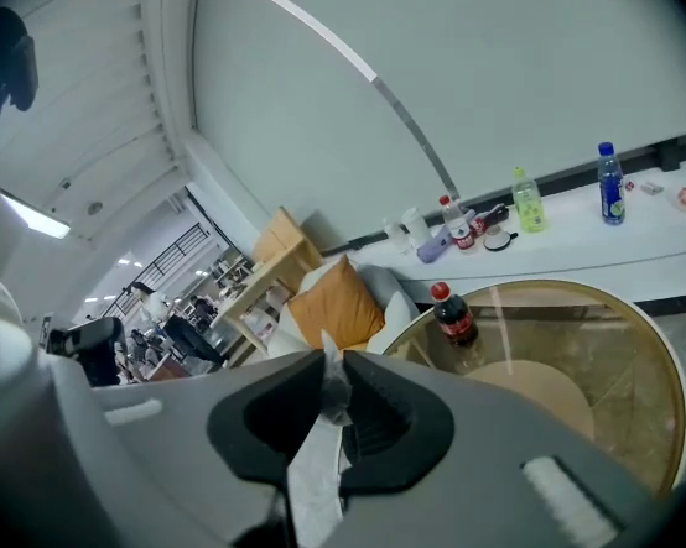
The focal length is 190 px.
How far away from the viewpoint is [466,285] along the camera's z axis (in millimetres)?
677

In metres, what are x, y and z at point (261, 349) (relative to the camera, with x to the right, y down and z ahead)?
(-0.513, 0.490, 1.102)

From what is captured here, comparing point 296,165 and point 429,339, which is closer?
point 429,339

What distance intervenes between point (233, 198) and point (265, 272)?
1233 millimetres

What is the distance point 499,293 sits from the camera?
0.347m

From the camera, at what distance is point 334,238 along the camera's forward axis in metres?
1.443

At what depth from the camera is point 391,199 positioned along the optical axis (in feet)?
2.807

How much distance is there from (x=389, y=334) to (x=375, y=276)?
262mm

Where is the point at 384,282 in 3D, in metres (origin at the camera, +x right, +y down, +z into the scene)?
(0.183, 0.039, 0.816)

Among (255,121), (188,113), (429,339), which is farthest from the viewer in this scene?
(188,113)

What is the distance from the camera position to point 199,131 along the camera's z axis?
1452 mm

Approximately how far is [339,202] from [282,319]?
82.6cm

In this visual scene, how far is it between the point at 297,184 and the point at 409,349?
4.011ft

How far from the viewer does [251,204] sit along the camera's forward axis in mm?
1802

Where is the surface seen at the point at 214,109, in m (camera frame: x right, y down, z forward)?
(-1.095, -1.392, 1.046)

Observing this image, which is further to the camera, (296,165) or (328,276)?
(296,165)

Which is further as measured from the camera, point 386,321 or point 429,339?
point 386,321

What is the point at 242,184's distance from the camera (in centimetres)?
173.6

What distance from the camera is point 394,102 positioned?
0.501 metres

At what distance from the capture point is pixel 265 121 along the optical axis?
0.901 m

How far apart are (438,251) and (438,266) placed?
0.058 m

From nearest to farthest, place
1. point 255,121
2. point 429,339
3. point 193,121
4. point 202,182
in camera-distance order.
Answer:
point 429,339, point 255,121, point 193,121, point 202,182

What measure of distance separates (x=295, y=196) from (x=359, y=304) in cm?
101.2
